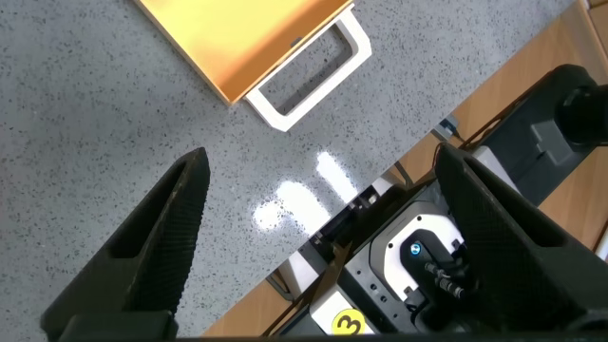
**Question:** Say the depth of the spot at (263,222). No need to be exact.
**Answer:** The z-distance from the camera to the spot at (263,222) is 14 in.

**Question:** Tell me the distance from the viewpoint to the spot at (63,145). No need to be exact.
**Answer:** The estimated depth of the spot at (63,145) from the camera is 12 in.

**Question:** I'm checking: the spot at (70,143) further than 6.2 in from the camera? (yes/no)
**Answer:** yes

**Question:** Which of these is closer to the viewer: the spot at (157,276) or the spot at (20,206)?
**Answer:** Between the spot at (157,276) and the spot at (20,206), the lens is nearest to the spot at (157,276).

